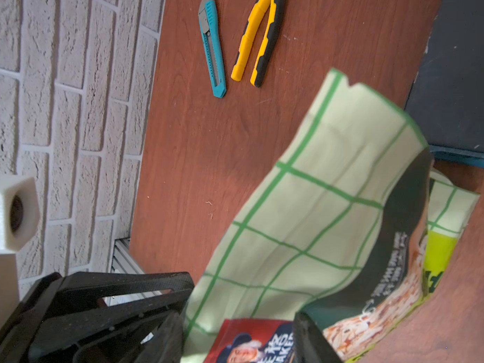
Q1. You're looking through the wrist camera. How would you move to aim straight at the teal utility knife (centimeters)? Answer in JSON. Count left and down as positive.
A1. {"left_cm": 5.6, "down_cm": -16.8}

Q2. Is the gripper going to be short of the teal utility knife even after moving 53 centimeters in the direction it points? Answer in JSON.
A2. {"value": false}

